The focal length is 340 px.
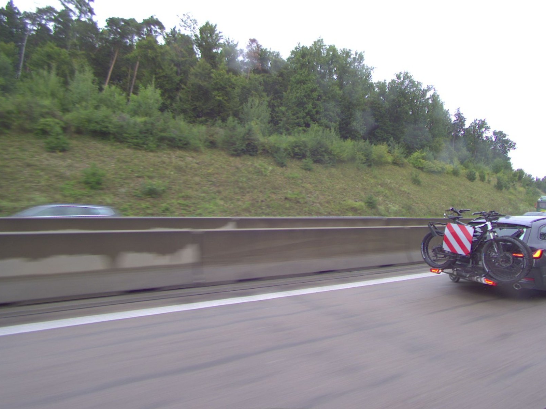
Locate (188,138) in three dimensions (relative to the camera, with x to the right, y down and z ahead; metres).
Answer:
(-9.62, -7.27, 38.63)

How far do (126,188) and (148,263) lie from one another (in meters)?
24.8

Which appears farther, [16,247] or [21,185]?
[21,185]

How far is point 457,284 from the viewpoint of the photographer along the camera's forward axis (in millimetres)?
4641

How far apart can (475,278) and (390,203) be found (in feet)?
132

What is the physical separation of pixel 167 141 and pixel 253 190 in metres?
11.2

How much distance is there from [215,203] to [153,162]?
758 centimetres

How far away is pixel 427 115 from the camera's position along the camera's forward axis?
4.73 metres

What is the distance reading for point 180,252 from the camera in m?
6.25

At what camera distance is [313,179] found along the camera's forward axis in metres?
42.1

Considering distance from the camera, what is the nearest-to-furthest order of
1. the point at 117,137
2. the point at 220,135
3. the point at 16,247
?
the point at 16,247 → the point at 117,137 → the point at 220,135

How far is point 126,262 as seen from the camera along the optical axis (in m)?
5.86

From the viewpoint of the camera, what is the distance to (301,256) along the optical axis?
7.53m

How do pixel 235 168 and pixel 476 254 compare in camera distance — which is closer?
pixel 476 254

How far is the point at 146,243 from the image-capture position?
19.5 ft

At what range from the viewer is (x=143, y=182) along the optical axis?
29.0 metres

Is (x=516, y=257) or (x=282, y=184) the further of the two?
(x=282, y=184)

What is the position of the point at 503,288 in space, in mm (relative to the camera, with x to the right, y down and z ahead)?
(3173, 1113, 4558)

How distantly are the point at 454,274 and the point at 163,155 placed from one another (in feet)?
111

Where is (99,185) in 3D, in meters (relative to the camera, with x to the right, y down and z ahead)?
(-14.10, -1.45, 27.61)

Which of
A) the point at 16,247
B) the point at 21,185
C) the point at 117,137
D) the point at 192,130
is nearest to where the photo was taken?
the point at 16,247

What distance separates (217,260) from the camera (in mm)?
6610

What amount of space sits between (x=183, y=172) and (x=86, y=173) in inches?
347
